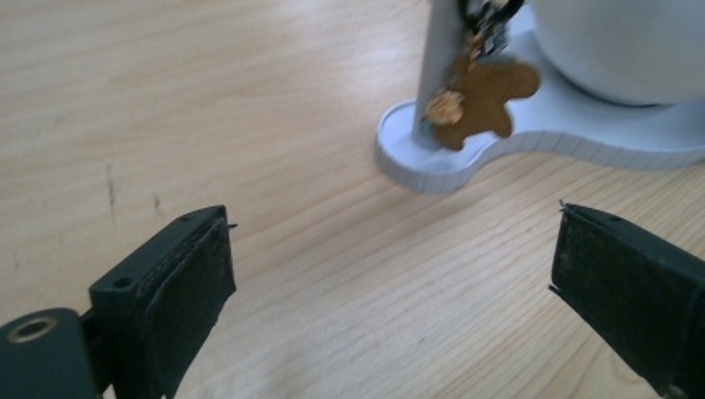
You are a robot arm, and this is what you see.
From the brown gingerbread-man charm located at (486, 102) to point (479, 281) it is 8.0 centimetres.
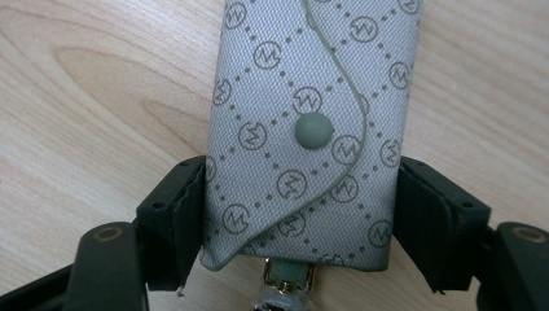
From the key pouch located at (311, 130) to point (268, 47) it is 2.5 centimetres.
